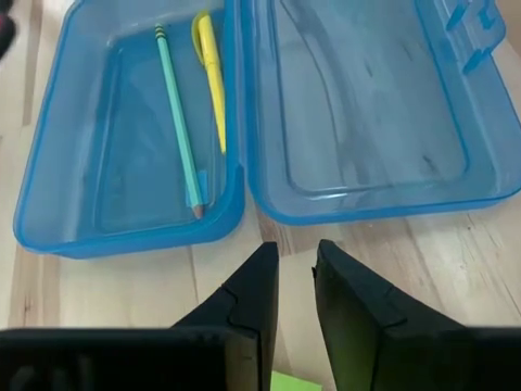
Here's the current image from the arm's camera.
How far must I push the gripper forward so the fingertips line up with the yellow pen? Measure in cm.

About 19.6 cm, forward only.

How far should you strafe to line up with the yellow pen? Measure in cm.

Something like 5.4 cm to the left.

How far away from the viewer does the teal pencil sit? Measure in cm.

25.4 cm.

